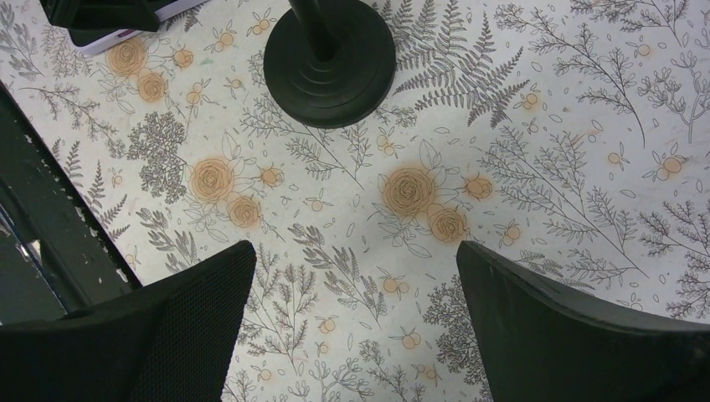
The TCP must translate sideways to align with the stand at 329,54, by two centimetres to the left.
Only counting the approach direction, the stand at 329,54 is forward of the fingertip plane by nineteen centimetres.
